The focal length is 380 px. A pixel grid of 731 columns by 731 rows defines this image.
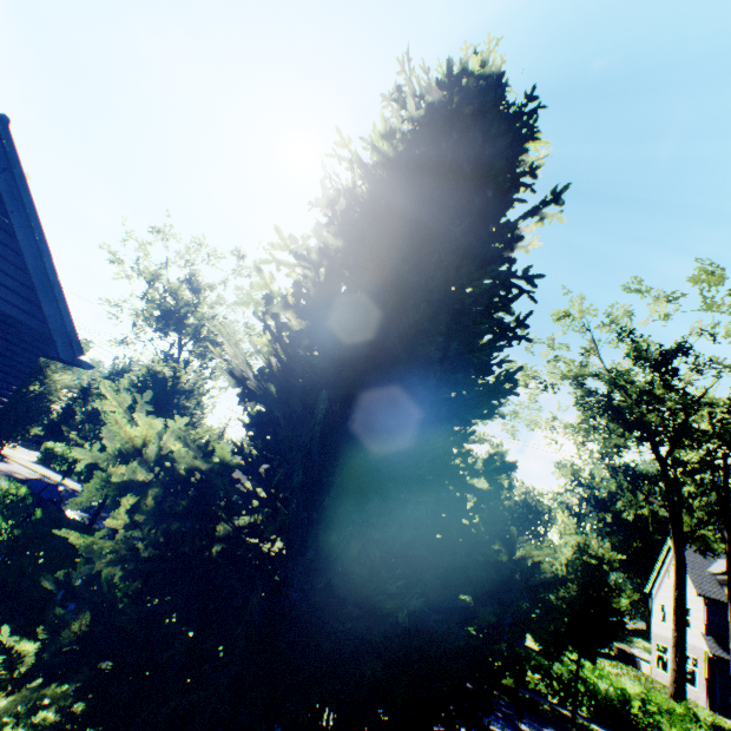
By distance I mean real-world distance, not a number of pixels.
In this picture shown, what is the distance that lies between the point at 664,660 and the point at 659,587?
5748 millimetres

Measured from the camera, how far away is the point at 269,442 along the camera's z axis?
21.0ft

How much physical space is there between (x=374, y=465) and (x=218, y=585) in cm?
209

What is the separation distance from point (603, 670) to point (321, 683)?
77.9 ft

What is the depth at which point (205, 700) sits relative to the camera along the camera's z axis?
10.00ft

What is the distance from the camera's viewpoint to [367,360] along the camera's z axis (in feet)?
16.4

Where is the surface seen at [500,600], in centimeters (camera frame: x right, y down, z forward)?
(148, 257, 414)

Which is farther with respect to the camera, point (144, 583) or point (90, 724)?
point (144, 583)

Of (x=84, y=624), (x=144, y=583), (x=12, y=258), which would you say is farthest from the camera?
(x=12, y=258)

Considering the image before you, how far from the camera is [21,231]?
229 inches

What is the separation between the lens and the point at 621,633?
192 ft

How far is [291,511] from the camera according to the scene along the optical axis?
3531 mm

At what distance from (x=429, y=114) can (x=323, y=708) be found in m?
7.86

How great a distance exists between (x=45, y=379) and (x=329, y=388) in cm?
1804

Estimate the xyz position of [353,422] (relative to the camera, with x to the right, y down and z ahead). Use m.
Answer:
(-0.17, 0.80, 5.35)

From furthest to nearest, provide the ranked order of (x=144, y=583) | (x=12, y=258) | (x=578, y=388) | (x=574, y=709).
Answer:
(x=578, y=388), (x=574, y=709), (x=12, y=258), (x=144, y=583)

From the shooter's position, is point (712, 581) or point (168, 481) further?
point (712, 581)

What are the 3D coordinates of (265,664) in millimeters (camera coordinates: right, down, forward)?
(-970, 2914, 3721)

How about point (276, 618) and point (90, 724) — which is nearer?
point (90, 724)

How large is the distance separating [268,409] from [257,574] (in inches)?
85.2

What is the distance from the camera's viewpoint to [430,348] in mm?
5476

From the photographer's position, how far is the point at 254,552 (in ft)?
15.8

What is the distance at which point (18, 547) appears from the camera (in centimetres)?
880
